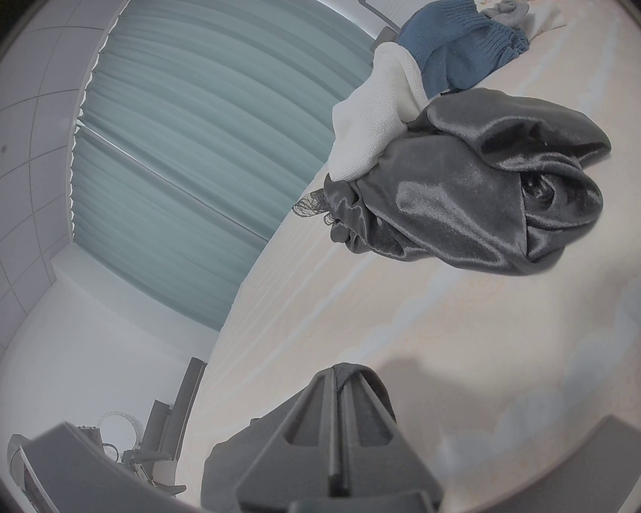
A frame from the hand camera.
Question: What's the front-to-back distance from the point at <405, 309> to the point at <169, 212>, relative to the camera? In inches, please.
Answer: 54.7 inches

Question: Guess how far the point at <445, 122> is from the lens. In inches, please.
Answer: 3.6 inches

Question: Would you say the point at <458, 155> is behind the point at <154, 284>, depth-wise, from the camera's view?
Answer: No

Question: How far away does the point at <475, 219> sit from the point where this was shot? In inches, please.
Answer: 2.7 inches

Question: Give me the depth of the point at <331, 245>. In inches, please.
Answer: 10.9 inches

Question: How far do you reckon the point at <445, 122> is from the point at <154, 284>? In inches, please.
Answer: 110.5 inches

